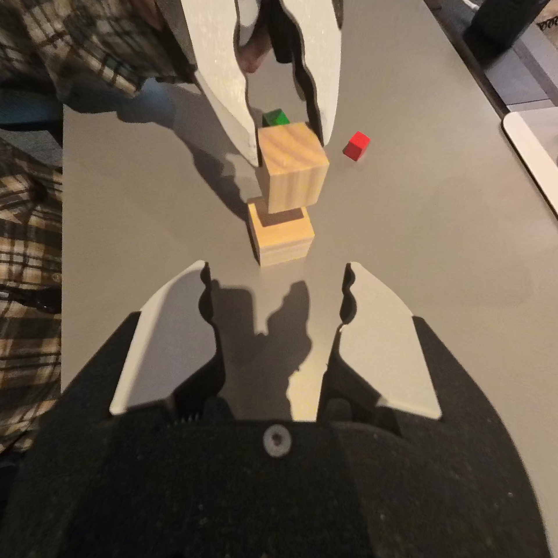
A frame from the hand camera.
I want to know how far the big cube at column 280, row 238 is from the camera. Answer in mm. No need to be exact. Return JSON. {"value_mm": 204}
What is the true 3D distance from pixel column 248, row 107 to the small green cube at column 275, row 117, in mm? No need to be exact. Return JSON. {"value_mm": 169}
Tell me how far into the scene the small red cube at column 357, row 145 sits, measured from the camera. Answer in mm. No need to be exact. Return JSON. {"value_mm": 279}
camera to pixel column 352, row 177 distance pls
Answer in mm. No need to be exact. Return JSON. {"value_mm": 290}
